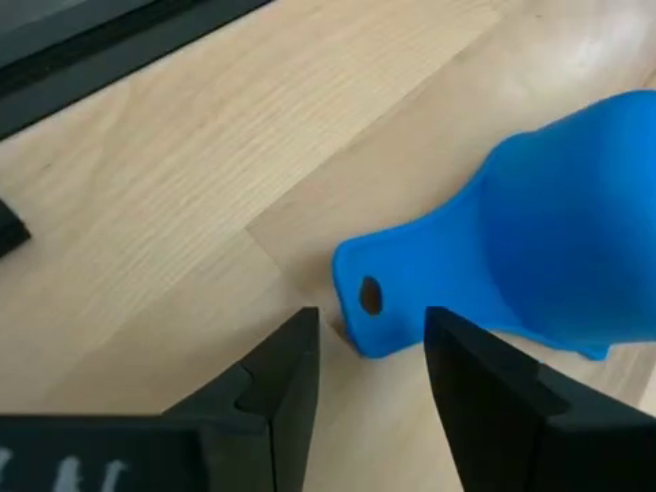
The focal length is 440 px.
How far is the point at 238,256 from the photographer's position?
105mm

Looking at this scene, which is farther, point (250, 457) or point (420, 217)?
point (420, 217)

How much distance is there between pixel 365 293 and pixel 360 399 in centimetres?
2.7

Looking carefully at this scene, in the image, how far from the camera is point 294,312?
108 mm

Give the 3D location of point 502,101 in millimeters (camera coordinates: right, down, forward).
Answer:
(64, -53, 161)

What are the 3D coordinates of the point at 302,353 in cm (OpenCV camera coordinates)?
(-0.4, 1.9, 7.8)

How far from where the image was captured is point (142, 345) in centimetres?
9.2

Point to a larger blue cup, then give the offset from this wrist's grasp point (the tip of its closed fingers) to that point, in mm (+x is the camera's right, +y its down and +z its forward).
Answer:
(611, 234), offset (55, -22, -8)

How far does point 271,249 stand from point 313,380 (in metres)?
0.035

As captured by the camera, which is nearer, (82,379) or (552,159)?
(82,379)

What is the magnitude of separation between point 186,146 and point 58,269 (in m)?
0.039

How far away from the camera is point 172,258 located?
9.8 centimetres

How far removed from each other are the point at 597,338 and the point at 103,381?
126mm

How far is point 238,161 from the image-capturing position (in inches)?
4.34

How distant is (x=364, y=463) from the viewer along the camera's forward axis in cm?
10.7

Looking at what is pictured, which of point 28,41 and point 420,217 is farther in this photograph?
point 420,217

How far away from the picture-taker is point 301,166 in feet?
0.387

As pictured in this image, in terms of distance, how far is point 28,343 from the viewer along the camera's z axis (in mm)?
83
